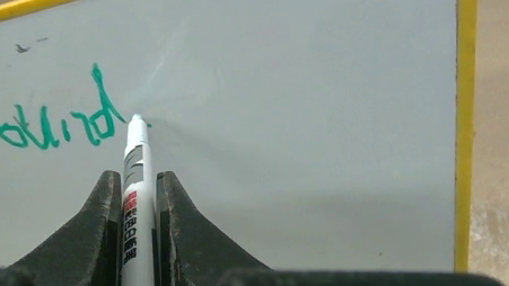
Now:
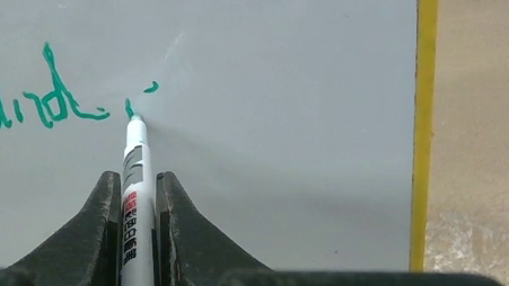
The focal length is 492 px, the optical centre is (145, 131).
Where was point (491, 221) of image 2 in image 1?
[503, 202]
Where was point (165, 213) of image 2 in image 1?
on the gripper
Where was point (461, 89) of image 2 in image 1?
hidden
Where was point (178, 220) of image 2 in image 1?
on the gripper
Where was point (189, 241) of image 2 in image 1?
on the gripper
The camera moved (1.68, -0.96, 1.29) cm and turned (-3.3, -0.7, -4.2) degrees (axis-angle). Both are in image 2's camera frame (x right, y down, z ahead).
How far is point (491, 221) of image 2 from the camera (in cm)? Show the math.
In image 1: (503, 202)
Lens distortion: too large to triangulate
Estimated depth ≈ 27.6 cm
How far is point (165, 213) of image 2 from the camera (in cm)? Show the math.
In image 1: it moves with the camera, so can't triangulate
Estimated depth ≈ 11.9 cm
